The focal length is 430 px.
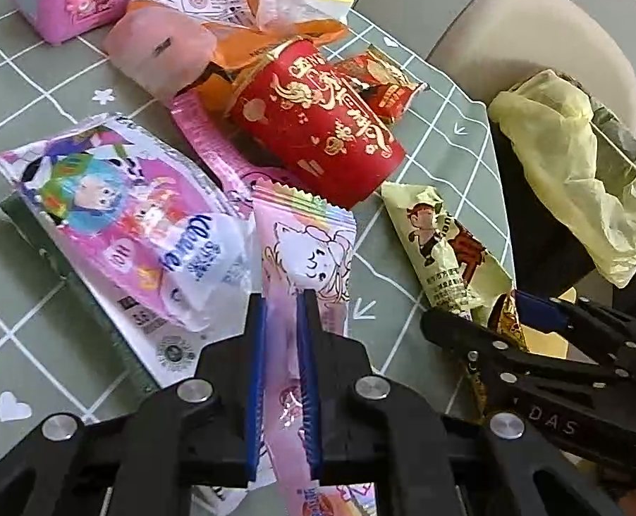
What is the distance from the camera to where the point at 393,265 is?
24.7 centimetres

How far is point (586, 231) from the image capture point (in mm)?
327

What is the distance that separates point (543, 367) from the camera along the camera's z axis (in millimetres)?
163

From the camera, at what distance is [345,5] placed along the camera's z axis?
322 millimetres

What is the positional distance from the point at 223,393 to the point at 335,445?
0.081 ft

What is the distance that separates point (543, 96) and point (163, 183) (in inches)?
14.82

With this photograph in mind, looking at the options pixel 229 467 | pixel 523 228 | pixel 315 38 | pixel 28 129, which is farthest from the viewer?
pixel 523 228

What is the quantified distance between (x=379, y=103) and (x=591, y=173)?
0.685ft

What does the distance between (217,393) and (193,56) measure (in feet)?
0.557

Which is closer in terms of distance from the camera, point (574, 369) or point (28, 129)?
point (574, 369)

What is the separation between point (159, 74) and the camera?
0.661 feet

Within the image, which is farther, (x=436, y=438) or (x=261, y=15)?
(x=261, y=15)

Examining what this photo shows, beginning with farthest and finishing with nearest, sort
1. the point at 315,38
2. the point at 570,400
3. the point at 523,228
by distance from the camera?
the point at 523,228
the point at 315,38
the point at 570,400

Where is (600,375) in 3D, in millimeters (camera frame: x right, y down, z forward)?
(121, 54, 152)

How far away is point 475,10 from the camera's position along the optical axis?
1.238 feet

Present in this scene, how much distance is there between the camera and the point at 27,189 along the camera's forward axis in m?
0.135

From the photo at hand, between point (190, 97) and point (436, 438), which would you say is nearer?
point (436, 438)

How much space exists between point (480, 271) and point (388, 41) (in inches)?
9.68

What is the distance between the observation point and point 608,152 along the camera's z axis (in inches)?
13.02

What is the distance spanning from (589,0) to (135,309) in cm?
102.8

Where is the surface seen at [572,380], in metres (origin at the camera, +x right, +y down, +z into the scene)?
(0.109, 0.055, 0.157)

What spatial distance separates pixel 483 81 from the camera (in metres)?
0.420

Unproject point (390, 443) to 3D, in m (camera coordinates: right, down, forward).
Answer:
(0.013, 0.031, 0.068)
